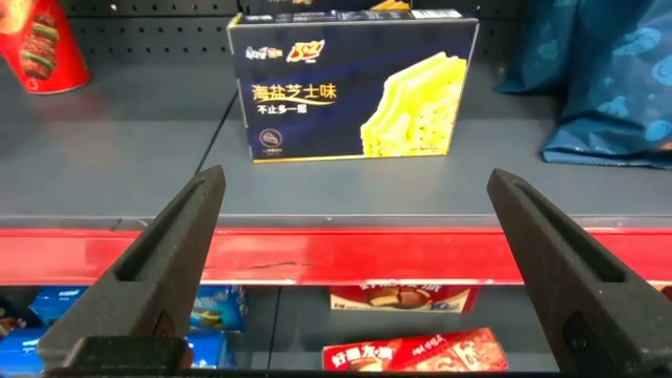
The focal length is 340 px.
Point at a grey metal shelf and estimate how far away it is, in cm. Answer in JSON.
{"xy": [158, 179], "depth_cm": 26.3}
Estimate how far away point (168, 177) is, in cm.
26.4
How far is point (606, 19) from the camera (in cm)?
26.3
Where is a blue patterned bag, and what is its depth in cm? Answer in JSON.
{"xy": [599, 84], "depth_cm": 25.3}
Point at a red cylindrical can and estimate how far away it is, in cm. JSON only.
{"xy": [42, 47], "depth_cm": 34.7}
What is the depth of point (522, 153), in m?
0.279
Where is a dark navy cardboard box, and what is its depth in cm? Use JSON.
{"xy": [351, 89], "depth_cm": 23.9}
